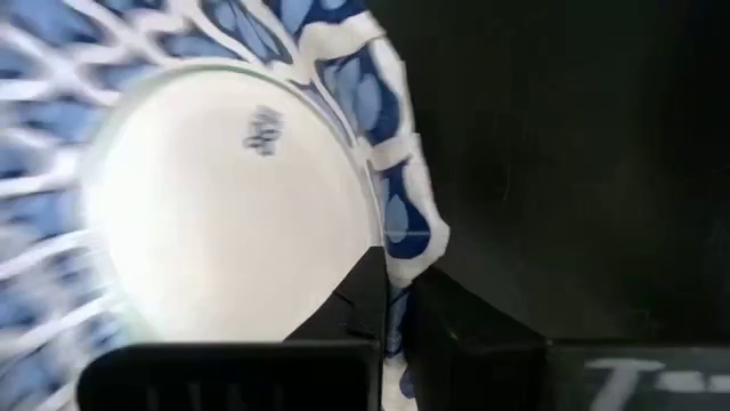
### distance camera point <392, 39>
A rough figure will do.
146 millimeters

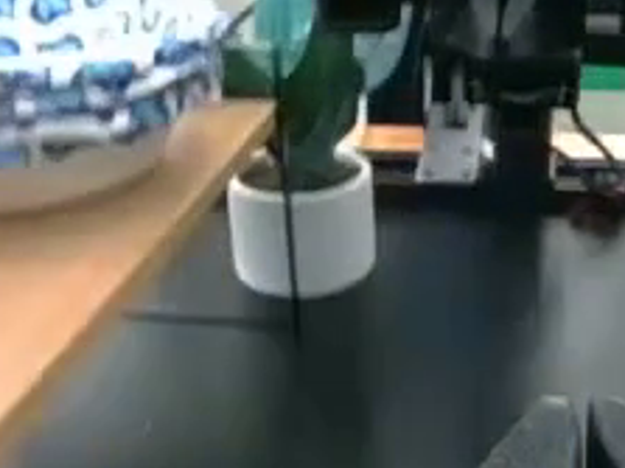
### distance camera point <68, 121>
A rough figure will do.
367 millimeters

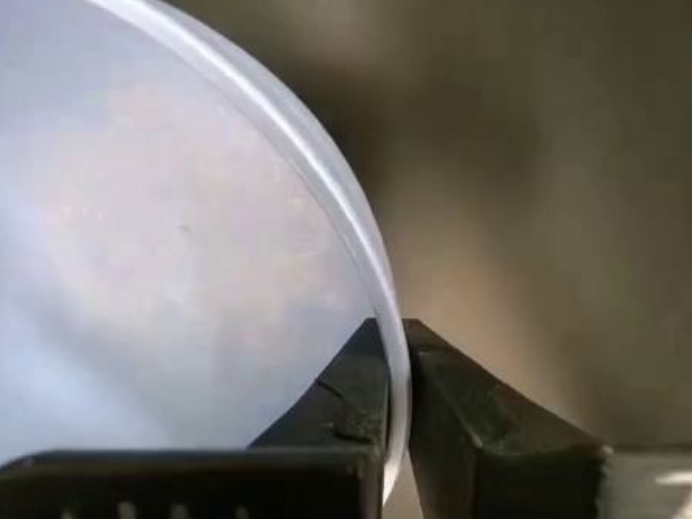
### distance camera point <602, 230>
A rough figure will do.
221 millimeters

